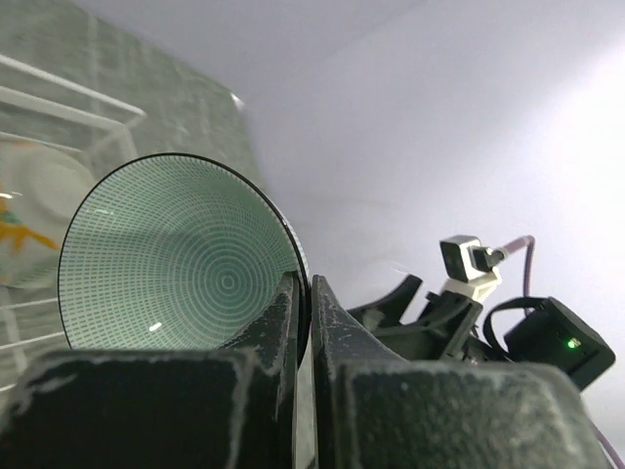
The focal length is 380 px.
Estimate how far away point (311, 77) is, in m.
0.801
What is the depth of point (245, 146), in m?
0.784
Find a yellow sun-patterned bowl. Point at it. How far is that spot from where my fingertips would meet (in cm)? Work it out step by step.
Where the fingertips would meet: pixel (314, 285), depth ≈ 14.9 cm
Yellow sun-patterned bowl: pixel (44, 183), depth ≈ 26.5 cm
Ahead = object depth − fingertip depth = 26.5 − 14.9 = 11.6 cm
Right of the fingertips ≈ -18.8 cm
Down from the fingertips ≈ -5.6 cm
Distance = √(ahead² + right² + down²) = √(11.6² + (-18.8)² + (-5.6)²) = 22.8 cm
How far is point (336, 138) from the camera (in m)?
0.781
